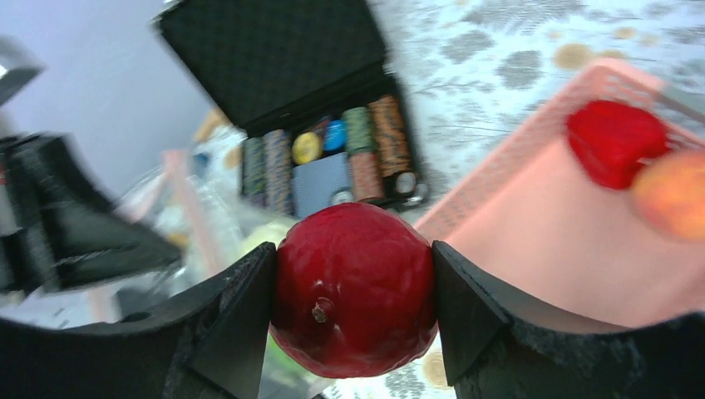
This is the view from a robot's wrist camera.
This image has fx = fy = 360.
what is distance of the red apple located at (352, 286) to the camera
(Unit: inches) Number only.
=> 4.4
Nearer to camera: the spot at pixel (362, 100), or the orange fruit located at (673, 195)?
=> orange fruit located at (673, 195)
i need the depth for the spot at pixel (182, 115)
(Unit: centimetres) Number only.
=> 78.1
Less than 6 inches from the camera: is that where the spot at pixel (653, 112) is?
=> Nope.
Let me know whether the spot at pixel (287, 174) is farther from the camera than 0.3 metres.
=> Yep.
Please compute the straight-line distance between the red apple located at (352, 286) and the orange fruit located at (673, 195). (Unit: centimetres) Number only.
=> 32.9
